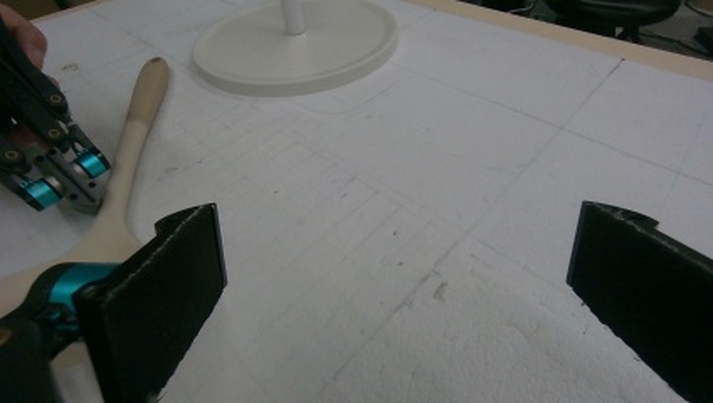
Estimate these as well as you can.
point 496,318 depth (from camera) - 17 cm
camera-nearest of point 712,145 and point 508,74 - point 712,145
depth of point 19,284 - 19 cm
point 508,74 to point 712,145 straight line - 14 cm
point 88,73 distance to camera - 36 cm
